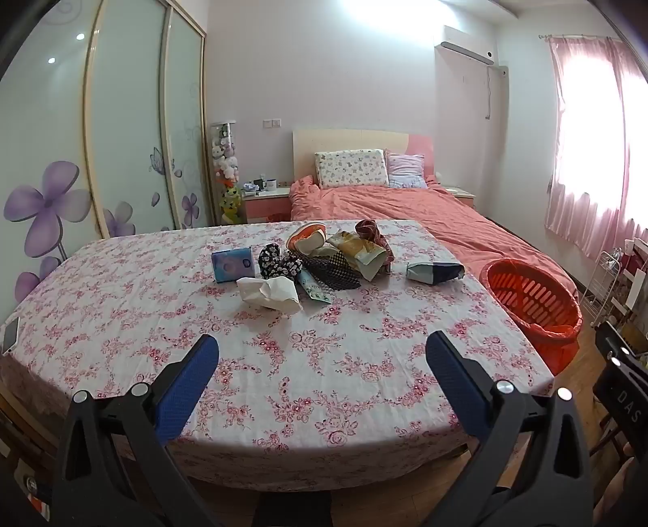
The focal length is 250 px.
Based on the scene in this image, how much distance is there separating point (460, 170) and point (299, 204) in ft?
7.077

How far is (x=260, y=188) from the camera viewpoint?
2.246 meters

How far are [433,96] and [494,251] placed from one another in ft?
6.827

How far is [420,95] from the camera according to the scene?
6.902ft

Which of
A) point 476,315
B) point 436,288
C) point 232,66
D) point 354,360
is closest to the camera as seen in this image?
point 354,360

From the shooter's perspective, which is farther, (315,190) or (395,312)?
(315,190)

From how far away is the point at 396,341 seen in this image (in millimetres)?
302

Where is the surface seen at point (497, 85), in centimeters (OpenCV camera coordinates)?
(229.8, -235.1, 201.0)

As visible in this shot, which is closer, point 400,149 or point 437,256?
point 437,256

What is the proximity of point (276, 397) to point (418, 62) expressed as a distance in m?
3.087

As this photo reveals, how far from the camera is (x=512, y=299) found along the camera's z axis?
517 millimetres

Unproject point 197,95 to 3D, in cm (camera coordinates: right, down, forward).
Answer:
(-118.3, -160.4, 174.6)

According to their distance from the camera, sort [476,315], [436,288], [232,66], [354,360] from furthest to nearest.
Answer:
[232,66] → [436,288] → [476,315] → [354,360]

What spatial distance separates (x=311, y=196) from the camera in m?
1.869

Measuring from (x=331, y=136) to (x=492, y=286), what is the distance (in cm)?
213.7

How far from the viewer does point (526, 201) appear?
2.152m

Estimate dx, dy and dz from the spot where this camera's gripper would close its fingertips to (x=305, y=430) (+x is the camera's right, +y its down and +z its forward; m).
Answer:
(-0.016, 0.122, 0.070)

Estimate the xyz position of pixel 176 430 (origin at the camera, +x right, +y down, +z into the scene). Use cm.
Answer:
(-5.1, 5.8, 6.2)

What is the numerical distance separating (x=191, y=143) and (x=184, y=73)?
0.672 metres

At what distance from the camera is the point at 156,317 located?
328mm

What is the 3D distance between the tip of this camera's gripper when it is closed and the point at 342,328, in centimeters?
20.4

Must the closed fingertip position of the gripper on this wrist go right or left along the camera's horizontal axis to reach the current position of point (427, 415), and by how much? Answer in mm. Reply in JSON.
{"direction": "right", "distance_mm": 107}

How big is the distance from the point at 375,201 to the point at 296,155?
0.917 metres

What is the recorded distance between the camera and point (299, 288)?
40.9 cm

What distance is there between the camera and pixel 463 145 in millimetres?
2422

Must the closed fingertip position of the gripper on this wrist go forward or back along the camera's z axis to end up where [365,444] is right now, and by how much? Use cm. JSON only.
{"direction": "forward", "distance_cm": 5.7}

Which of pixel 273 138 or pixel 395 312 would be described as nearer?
pixel 395 312
